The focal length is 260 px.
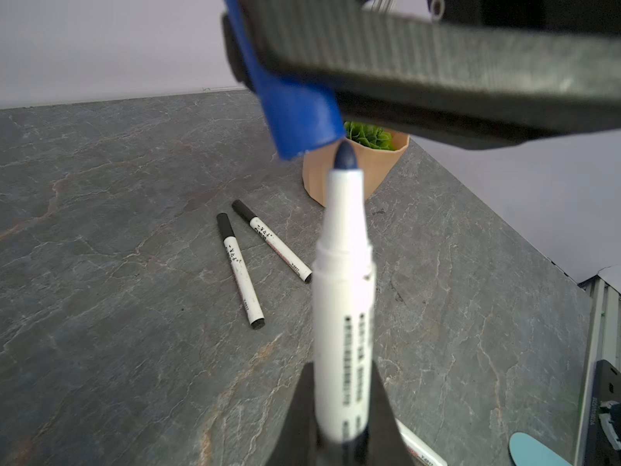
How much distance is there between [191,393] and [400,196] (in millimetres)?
397

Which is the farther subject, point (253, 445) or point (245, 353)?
point (245, 353)

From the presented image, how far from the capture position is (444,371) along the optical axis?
0.961ft

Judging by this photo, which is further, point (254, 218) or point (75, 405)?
point (254, 218)

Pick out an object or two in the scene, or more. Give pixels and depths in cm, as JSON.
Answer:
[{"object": "held pen", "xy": [343, 282], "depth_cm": 5.1}]

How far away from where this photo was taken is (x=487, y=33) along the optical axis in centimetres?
3.8

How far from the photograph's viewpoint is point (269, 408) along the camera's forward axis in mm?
236

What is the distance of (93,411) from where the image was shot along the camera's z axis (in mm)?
212

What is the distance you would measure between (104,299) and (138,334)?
45 millimetres

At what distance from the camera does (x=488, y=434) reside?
26.5cm

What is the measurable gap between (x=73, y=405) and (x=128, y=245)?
0.437 ft

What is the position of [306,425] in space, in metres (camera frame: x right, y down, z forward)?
(-0.001, 0.041, 0.061)

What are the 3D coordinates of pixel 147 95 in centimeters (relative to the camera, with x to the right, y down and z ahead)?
(-25.6, -20.5, 43.8)

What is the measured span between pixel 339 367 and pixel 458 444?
0.298 m

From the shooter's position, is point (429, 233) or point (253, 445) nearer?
point (253, 445)

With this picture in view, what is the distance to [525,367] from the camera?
1.059ft

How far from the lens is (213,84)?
502 millimetres

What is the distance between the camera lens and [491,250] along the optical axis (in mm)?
444
